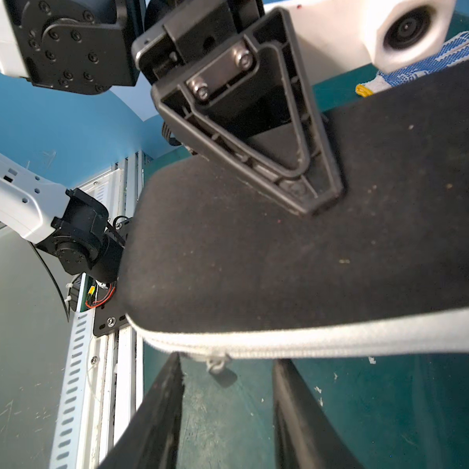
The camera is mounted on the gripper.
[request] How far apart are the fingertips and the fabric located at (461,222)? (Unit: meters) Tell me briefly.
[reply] From the end effector fingertips to the fabric located at (461,222) it is 0.086 m.
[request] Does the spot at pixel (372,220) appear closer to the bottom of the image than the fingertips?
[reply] No.
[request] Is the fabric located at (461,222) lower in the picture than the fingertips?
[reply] No.
